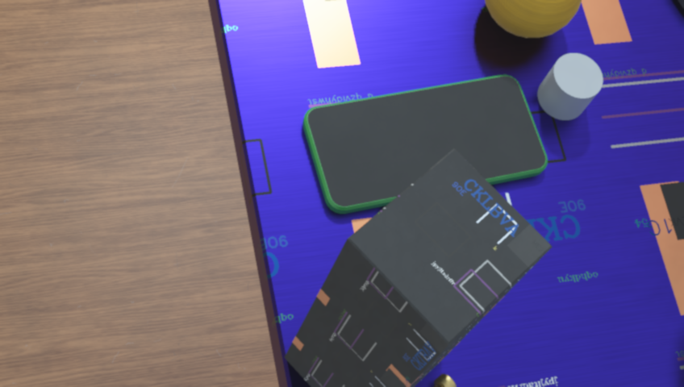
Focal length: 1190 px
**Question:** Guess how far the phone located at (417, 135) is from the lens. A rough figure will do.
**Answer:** 74 centimetres.

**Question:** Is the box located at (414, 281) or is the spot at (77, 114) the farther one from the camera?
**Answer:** The spot at (77, 114).

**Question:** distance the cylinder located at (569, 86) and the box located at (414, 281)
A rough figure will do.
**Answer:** 29 centimetres.

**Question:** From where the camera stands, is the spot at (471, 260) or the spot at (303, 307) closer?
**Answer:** The spot at (471, 260).

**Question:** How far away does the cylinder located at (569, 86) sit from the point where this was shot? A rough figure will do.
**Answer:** 75 centimetres.

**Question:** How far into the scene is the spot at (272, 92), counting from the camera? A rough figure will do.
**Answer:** 74 centimetres.

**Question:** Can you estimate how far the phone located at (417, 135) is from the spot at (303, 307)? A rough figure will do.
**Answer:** 13 centimetres.

